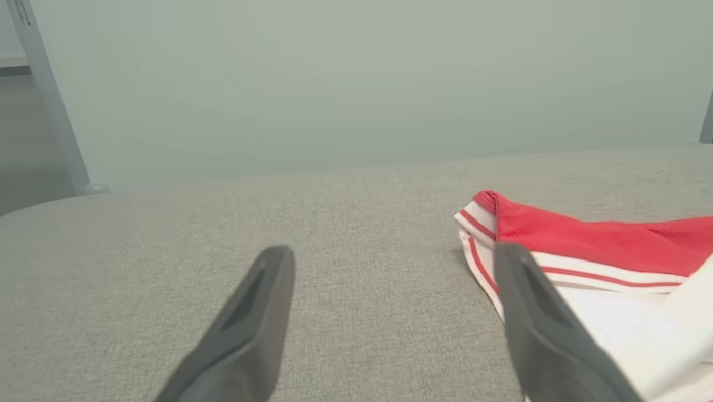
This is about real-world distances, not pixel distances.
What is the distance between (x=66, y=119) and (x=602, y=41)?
2.506 ft

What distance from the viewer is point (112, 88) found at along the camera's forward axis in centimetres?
71.3

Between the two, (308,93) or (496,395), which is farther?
(308,93)

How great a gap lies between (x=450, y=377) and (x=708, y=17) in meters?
0.743

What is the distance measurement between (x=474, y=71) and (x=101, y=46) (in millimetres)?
499

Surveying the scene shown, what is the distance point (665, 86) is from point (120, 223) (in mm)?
757

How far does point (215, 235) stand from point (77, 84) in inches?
18.83

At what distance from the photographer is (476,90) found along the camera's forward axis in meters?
0.726

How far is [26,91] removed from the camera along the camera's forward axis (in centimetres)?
231.0

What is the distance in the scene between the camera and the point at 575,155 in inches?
17.68

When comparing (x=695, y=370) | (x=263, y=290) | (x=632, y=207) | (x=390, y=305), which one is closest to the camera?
(x=263, y=290)

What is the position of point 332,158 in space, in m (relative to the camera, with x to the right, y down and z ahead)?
(-0.035, -0.063, 0.764)

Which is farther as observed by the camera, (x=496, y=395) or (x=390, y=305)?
(x=390, y=305)

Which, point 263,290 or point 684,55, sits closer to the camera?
point 263,290

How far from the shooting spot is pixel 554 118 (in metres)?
0.748

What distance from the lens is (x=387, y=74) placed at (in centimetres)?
71.2

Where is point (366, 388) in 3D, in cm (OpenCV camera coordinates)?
(0.4, 8.5, 22.4)

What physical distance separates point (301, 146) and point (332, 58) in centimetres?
13.5

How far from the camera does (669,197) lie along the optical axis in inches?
14.02

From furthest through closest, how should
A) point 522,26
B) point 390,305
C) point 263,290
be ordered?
point 522,26, point 390,305, point 263,290

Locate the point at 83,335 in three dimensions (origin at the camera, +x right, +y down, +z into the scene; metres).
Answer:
(-0.146, 0.073, 0.277)

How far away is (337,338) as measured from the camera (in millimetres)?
253

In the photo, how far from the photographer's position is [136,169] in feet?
2.521
